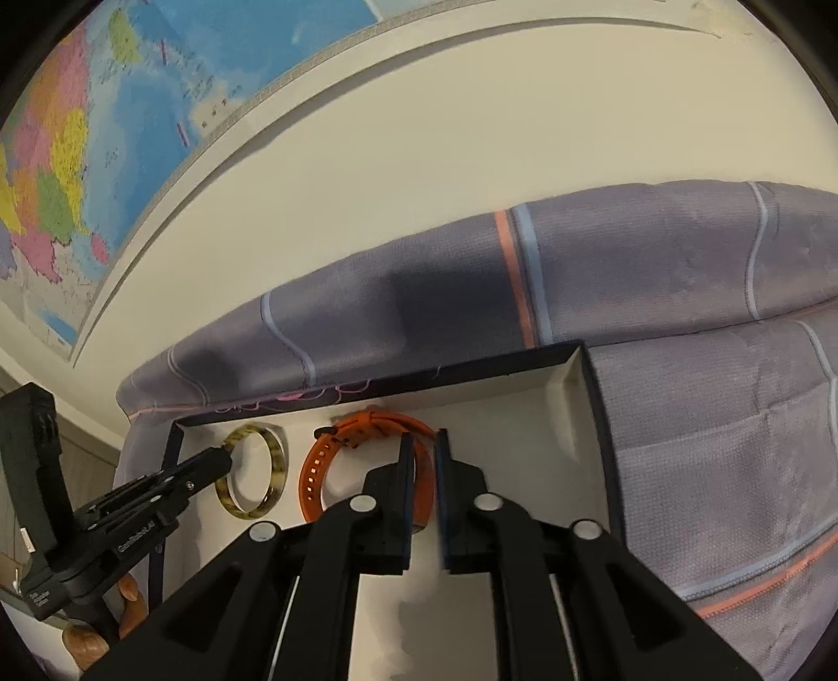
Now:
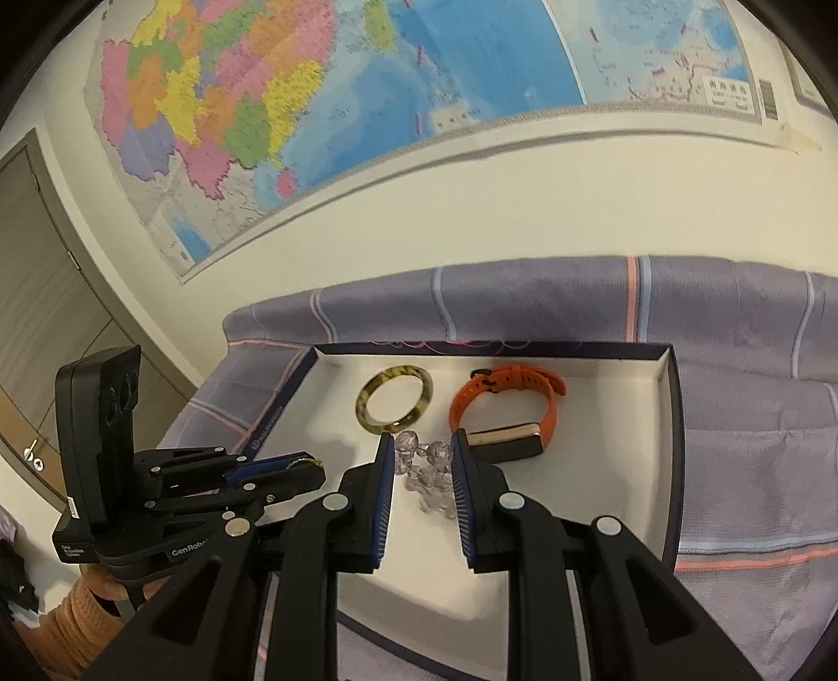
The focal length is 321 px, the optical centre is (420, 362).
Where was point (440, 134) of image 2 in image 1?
[208, 136]
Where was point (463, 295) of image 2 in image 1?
[298, 320]
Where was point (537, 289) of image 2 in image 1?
[379, 290]
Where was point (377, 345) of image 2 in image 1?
[220, 413]
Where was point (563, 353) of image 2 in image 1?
[420, 385]
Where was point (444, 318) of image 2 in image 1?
[295, 353]
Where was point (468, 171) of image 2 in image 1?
[252, 168]
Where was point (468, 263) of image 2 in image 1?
[295, 278]
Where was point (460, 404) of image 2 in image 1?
[312, 475]
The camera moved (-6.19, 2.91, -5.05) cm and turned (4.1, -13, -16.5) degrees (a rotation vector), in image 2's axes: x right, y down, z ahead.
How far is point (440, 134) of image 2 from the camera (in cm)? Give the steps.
Same point in image 1: (208, 136)
Lens distortion: too large to triangulate
Depth ≈ 18.8 cm
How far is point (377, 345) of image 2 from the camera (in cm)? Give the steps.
Same point in image 1: (220, 413)
Lens distortion: too large to triangulate
Depth ≈ 26.1 cm
